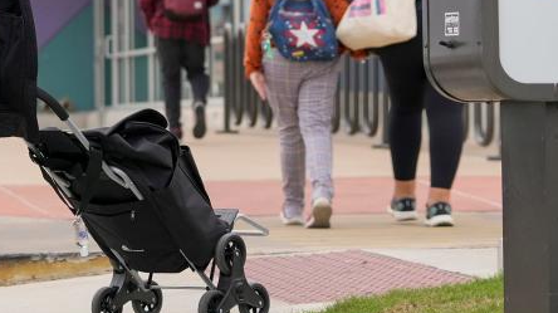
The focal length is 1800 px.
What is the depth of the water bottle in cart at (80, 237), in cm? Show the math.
Edge pixels: (77, 216), (85, 257)
Actual size ≈ 15.1 cm
Apparent size = √((85 − 77)² + (257 − 216)²) = 42 px
Distance = focal length × actual size ÷ apparent size = 1800 × 15.1 ÷ 42 = 647.1 cm
